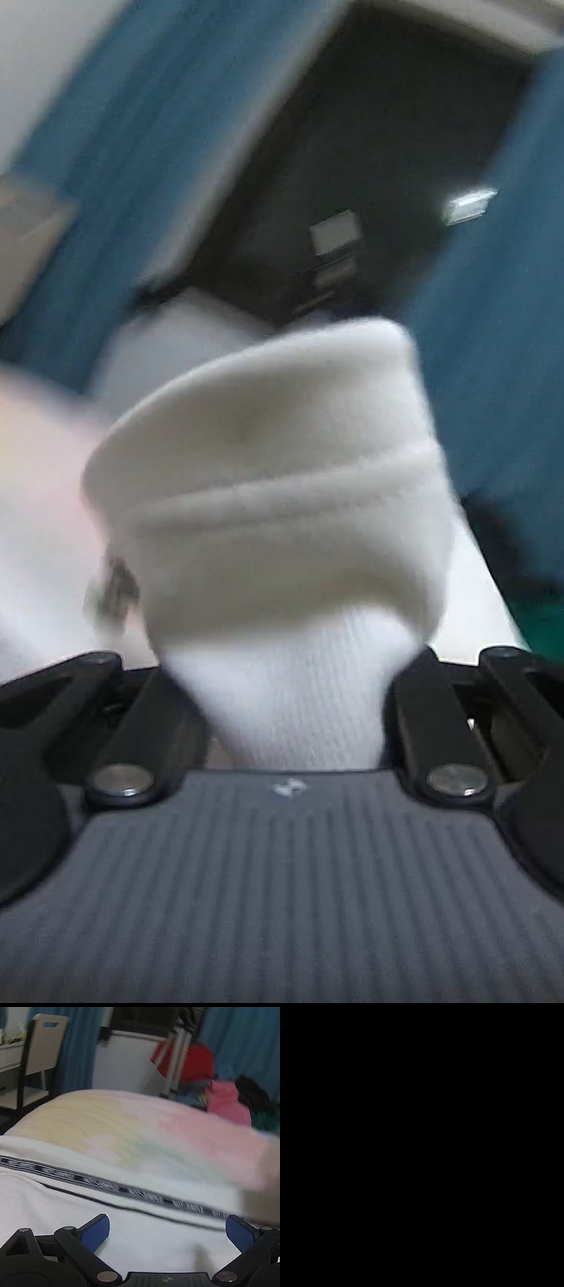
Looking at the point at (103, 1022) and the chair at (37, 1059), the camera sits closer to the chair at (37, 1059).
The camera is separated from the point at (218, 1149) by 0.45 m.
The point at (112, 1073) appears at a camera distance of 1.70 m.
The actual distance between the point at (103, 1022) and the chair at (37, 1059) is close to 0.79 m.
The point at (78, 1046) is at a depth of 1.56 m.
